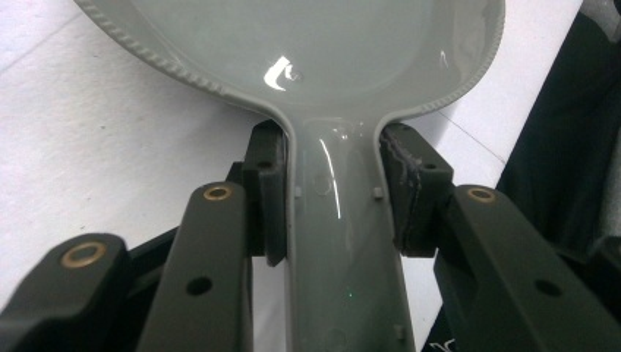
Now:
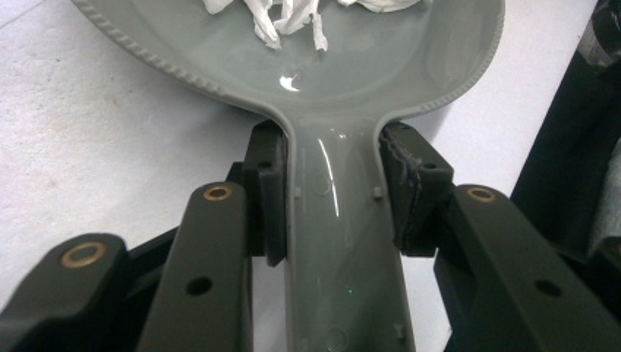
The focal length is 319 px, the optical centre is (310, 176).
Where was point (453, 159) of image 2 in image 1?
[465, 102]
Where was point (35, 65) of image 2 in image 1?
hidden
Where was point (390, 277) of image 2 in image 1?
on the gripper
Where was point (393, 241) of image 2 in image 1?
on the gripper
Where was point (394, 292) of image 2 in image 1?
on the gripper
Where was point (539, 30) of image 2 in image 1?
out of view
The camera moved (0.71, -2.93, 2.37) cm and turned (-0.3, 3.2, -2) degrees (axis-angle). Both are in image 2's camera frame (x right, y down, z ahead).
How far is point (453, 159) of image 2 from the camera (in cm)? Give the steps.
Match in image 1: (465, 102)
Lens distortion: small
Without the rotation = (465, 102) rotated by (0.3, -3.2, 2) degrees = (446, 107)
Disparity in y = 107 - 159 = -52 px
Pixels from centre = 107 - 176 = -69 px
Depth = (focal length * move down - pixels from centre * move ahead) / disparity = (319 * (-2.93) - (-69) * 2.37) / (-52) = (-934.67 - (-163.53)) / (-52) = -771.14 / (-52) = 14.8 cm
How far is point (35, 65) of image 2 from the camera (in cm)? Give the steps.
Match in image 1: hidden, so can't triangulate
Estimated depth ~ 10.8 cm
